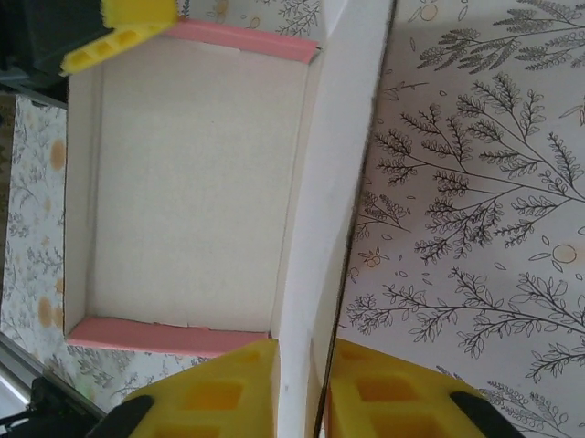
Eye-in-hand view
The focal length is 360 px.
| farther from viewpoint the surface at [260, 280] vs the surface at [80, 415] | the surface at [80, 415] |
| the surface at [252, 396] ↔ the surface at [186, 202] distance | 6.3 in |
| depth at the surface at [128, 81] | 7.7 in |
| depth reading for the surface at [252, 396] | 2.5 in |
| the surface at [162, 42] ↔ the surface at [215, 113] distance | 1.9 in |
